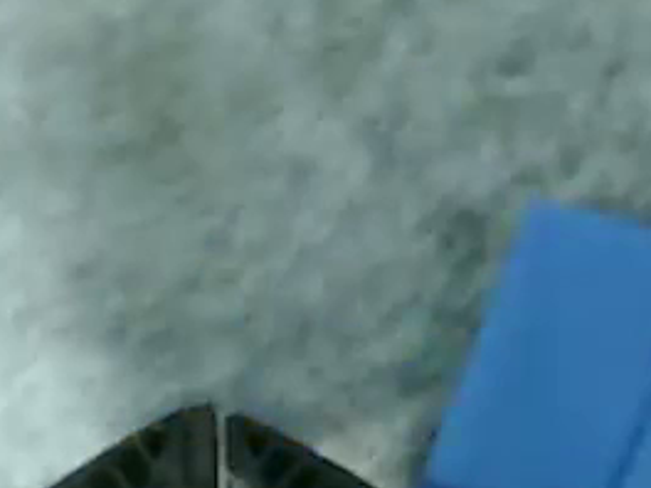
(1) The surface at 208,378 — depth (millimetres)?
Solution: 126 mm.
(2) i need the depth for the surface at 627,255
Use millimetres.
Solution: 118 mm.
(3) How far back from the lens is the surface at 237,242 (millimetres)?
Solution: 121 mm.
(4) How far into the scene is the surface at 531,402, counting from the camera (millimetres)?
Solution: 120 mm.
